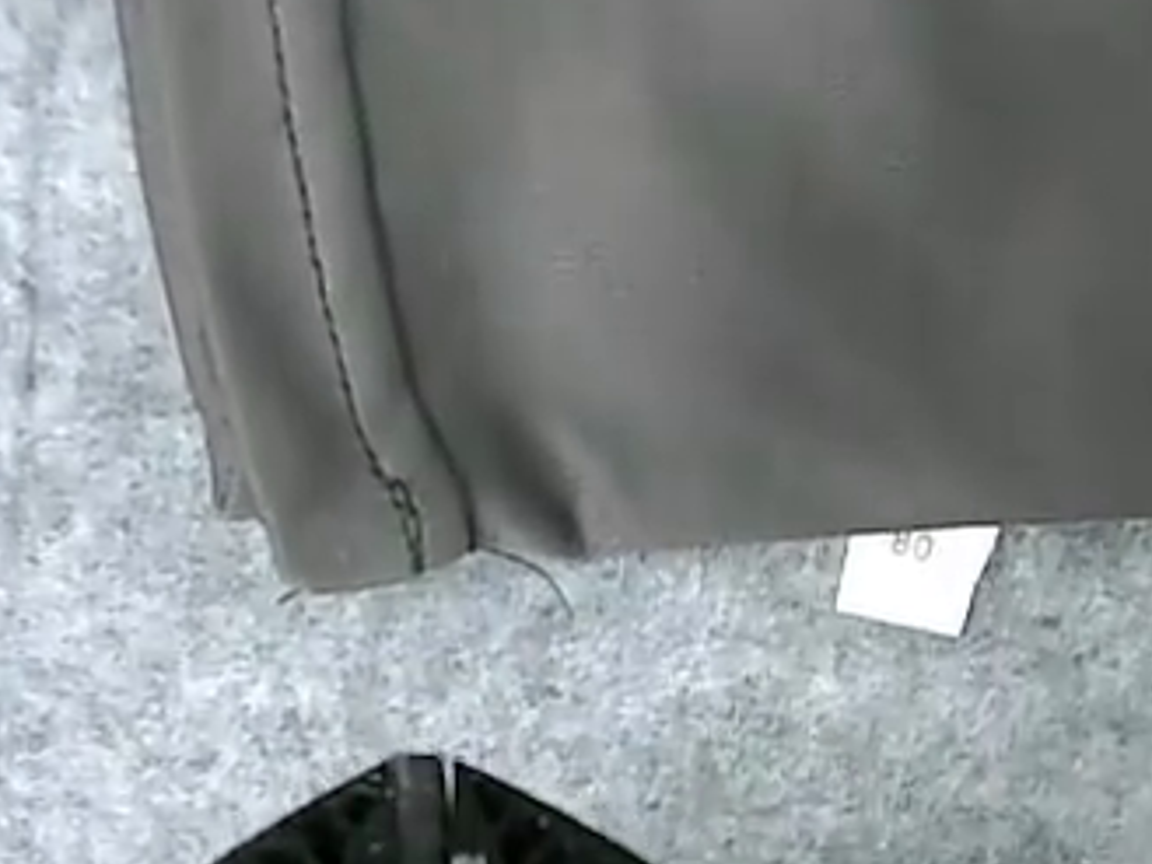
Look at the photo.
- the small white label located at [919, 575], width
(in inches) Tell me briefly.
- The breadth of the small white label located at [919, 575] is about 0.6in.
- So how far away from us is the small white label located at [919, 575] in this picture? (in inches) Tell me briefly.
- From the lens, the small white label located at [919, 575] is about 7.3in away.
